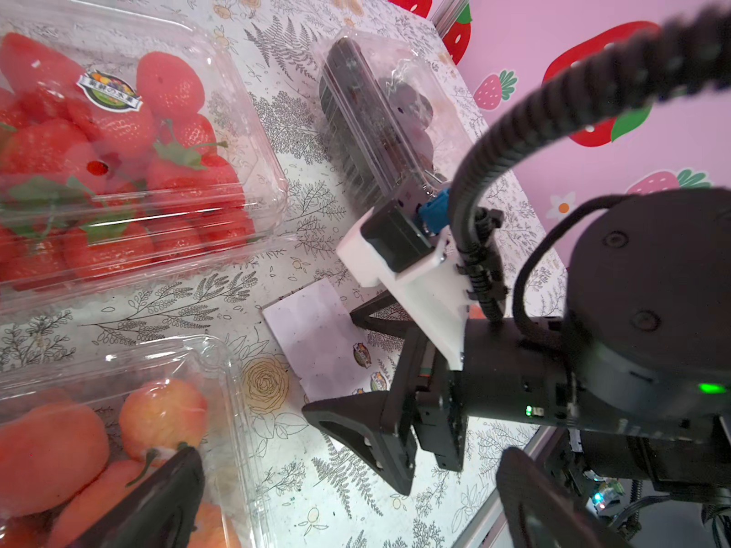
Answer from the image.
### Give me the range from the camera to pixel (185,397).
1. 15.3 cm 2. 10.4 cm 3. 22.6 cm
1

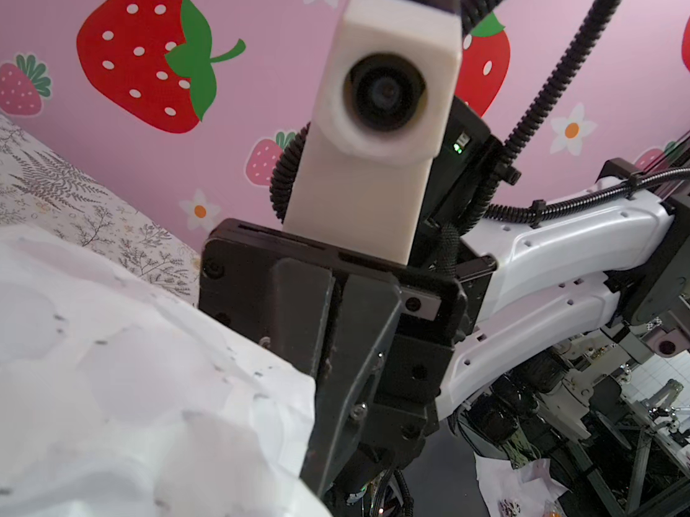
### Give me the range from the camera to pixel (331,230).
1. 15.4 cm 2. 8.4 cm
1

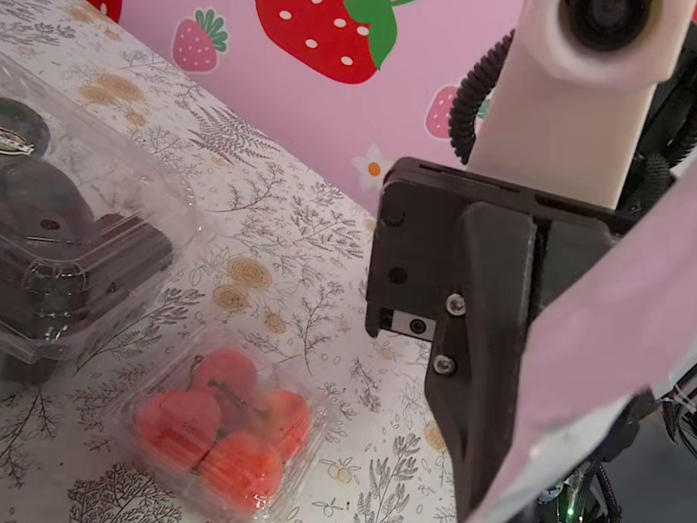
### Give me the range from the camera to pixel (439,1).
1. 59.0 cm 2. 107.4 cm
1

